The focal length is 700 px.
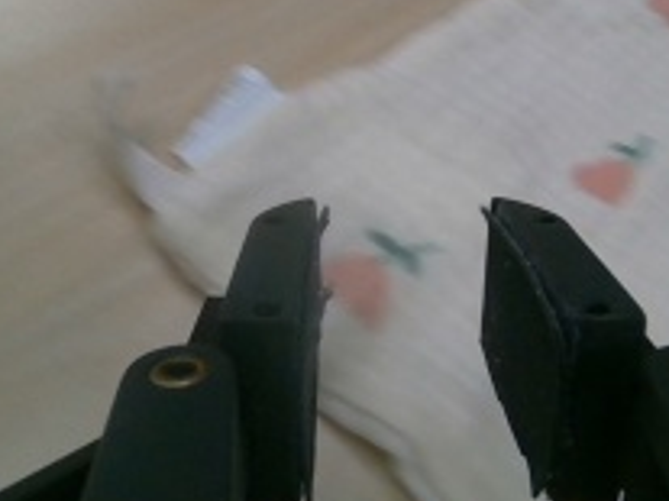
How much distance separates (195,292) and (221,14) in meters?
0.086

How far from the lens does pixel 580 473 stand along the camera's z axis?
0.245 ft

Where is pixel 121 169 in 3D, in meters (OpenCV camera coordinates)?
(-0.048, -0.018, 0.159)

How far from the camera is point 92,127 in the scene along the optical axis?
16.3 cm

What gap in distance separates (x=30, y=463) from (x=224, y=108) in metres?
0.091

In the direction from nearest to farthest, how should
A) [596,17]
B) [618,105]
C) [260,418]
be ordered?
1. [260,418]
2. [618,105]
3. [596,17]

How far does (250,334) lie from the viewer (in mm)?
73

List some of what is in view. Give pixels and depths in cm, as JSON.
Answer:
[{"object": "small white tag", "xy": [221, 121], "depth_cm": 17.1}]

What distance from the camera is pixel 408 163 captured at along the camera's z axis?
175mm

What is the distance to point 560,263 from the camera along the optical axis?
8.2cm

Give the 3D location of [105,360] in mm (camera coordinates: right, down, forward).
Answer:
(-44, 21, 136)

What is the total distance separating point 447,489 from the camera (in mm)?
136

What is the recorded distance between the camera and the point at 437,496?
13.5cm

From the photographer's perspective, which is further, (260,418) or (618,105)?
(618,105)

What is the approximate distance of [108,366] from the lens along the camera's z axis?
0.445ft

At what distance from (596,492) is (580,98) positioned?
5.80 inches

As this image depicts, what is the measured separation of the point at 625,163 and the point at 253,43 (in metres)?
0.105

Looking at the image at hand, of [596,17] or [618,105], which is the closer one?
[618,105]
